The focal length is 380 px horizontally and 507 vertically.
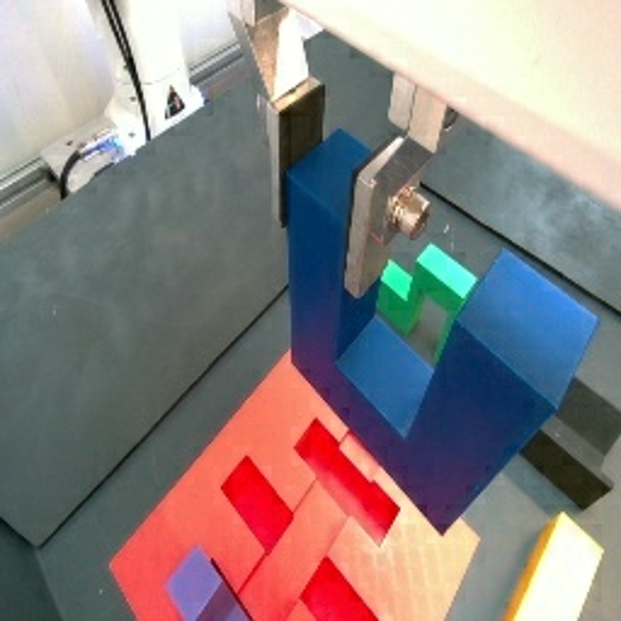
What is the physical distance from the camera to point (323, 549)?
1.105 ft

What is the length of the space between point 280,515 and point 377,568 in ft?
0.353

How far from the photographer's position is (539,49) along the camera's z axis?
0.192 ft

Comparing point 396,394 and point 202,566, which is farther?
point 202,566

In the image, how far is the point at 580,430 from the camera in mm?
423

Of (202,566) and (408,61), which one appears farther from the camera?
(202,566)

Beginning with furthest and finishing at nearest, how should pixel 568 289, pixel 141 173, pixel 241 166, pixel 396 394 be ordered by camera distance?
pixel 568 289
pixel 241 166
pixel 141 173
pixel 396 394

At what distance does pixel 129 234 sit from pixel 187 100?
0.798 ft

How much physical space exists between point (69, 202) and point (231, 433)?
0.807 ft

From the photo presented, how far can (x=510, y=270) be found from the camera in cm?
12.5

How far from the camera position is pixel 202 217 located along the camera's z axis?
1.538 feet

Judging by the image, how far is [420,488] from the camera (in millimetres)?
184

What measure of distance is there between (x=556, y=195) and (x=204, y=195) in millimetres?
488

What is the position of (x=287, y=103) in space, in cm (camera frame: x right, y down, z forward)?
(-0.6, -5.6, 13.5)

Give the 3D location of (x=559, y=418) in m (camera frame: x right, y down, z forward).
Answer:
(0.295, 0.091, 0.434)

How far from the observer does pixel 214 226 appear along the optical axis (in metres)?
0.477

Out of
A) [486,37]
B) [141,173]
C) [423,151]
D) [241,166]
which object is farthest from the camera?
[241,166]

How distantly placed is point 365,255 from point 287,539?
270 millimetres

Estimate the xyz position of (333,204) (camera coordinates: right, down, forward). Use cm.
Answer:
(1.1, -3.0, 14.1)

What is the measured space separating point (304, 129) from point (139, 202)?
13.41 inches

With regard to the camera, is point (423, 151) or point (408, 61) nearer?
point (408, 61)

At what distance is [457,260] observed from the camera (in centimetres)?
56.4

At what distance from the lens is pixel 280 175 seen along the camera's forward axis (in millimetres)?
150
